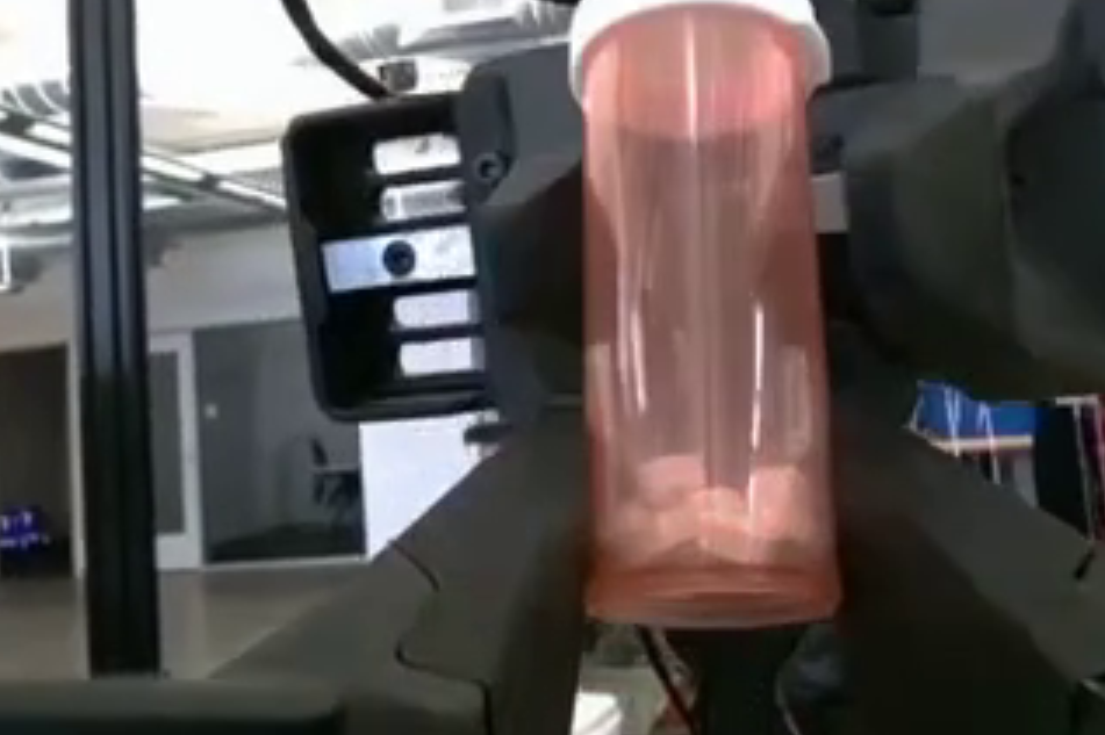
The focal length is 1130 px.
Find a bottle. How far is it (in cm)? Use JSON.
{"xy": [709, 283], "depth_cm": 10.2}
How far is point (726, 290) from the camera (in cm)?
10.2
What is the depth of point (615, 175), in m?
0.11
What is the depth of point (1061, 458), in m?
4.15
